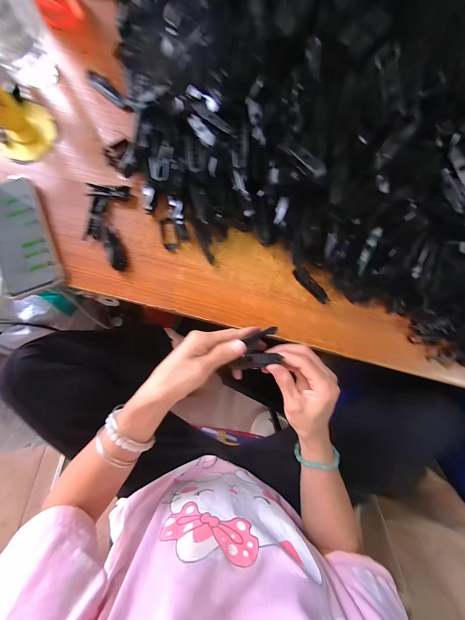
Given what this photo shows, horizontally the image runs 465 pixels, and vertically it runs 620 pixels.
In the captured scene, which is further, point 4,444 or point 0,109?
point 4,444

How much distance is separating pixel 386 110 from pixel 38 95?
1.678 ft

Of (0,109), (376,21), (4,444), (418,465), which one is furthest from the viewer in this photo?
(418,465)

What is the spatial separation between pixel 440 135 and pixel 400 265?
14.2 cm

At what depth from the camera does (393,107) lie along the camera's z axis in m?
0.254

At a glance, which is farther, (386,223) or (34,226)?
(34,226)

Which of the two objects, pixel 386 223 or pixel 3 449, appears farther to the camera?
pixel 3 449

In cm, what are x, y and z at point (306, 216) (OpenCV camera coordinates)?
(9.5, -12.1, 29.4)

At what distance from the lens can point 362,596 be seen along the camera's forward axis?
0.752ft

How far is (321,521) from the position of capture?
0.968 feet

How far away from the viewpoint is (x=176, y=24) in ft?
0.981

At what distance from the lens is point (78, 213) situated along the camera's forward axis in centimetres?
36.5

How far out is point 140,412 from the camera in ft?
0.792

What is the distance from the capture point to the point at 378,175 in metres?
0.275

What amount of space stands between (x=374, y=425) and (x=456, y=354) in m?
0.688

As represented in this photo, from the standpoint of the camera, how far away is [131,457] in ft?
0.900

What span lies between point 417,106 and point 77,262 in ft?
1.521

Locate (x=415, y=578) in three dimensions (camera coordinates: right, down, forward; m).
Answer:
(0.521, 0.766, 0.647)

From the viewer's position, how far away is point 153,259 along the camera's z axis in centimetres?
33.6

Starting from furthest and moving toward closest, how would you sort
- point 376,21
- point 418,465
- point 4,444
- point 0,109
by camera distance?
point 418,465 → point 4,444 → point 0,109 → point 376,21

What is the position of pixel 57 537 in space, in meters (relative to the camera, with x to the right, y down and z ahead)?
(-0.162, 0.211, 0.209)

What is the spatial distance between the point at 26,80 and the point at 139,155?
0.837ft

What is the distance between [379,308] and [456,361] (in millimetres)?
130
